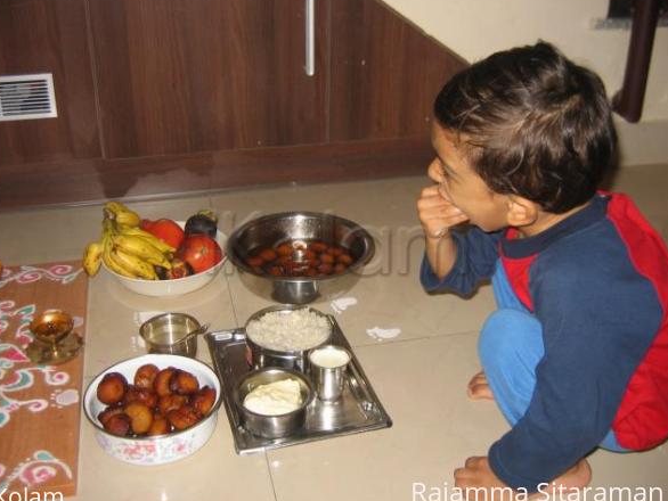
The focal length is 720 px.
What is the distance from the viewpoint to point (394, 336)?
161 centimetres

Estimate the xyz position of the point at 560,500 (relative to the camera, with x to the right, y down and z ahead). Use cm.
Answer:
(38, 42, 122)

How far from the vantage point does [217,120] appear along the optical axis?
2.20 m

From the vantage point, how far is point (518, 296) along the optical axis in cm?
119

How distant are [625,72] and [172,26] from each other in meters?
1.53

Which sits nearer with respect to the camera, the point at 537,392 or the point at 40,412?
the point at 537,392

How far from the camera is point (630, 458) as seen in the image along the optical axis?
1318 millimetres

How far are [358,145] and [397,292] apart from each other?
745 mm

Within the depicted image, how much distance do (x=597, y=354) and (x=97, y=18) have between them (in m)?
1.61

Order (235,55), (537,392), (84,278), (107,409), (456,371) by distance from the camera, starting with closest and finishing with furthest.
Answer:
(537,392)
(107,409)
(456,371)
(84,278)
(235,55)

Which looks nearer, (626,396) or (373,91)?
(626,396)

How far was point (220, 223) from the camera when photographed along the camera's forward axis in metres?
2.11

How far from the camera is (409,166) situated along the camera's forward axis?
8.03 ft

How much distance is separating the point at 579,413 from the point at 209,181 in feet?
5.13

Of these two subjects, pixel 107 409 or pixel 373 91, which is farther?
pixel 373 91

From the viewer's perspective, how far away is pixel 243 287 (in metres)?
1.77

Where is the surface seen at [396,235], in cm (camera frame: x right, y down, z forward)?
(17, -4, 204)

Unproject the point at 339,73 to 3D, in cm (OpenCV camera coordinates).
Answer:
(2, -55, 223)

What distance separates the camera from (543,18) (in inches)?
92.9

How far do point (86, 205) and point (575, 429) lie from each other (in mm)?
1681

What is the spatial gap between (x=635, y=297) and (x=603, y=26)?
68.3 inches

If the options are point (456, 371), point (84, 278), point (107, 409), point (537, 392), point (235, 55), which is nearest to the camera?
point (537, 392)

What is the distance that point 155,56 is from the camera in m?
2.06
